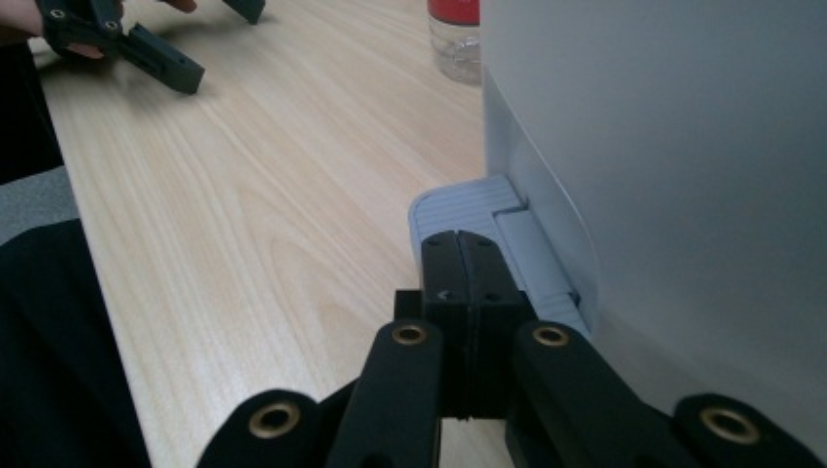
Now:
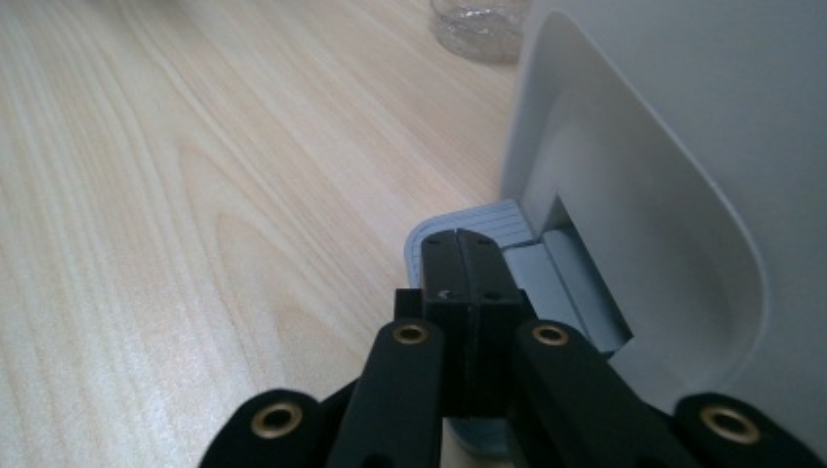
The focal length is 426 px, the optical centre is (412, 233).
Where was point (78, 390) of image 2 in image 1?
[186, 374]
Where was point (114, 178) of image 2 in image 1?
[194, 220]
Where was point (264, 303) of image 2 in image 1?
[309, 303]
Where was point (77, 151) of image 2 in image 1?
[167, 203]
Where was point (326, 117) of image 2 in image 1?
[350, 152]
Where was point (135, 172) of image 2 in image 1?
[209, 214]
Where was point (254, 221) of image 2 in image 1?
[299, 241]
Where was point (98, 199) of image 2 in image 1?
[185, 238]
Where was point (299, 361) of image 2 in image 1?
[338, 343]
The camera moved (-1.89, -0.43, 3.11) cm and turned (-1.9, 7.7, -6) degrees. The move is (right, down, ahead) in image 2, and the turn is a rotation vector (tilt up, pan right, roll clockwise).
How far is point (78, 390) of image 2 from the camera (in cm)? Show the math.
Same point in image 1: (186, 374)
Lens distortion: small
Corrected for the turn = (186, 374) rotated by (1.9, -7.7, 6) degrees = (95, 341)
Shift in y = 341 - 390 = -49 px
Pixels from centre = 341 - 233 = 108 px
Depth = (focal length · move down - pixels from centre · move ahead) / shift = (426 · (-0.43) - 108 · 3.11) / (-49) = (-183.18 - 335.88) / (-49) = -519.06 / (-49) = 10.6 cm
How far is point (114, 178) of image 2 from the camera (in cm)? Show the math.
Same point in image 1: (194, 220)
Lens distortion: small
Corrected for the turn = (194, 220) rotated by (1.9, -7.7, 6) degrees = (119, 176)
Shift in x = 119 - 114 = 5 px, too small to triangulate
Depth by eye ≈ 14.8 cm
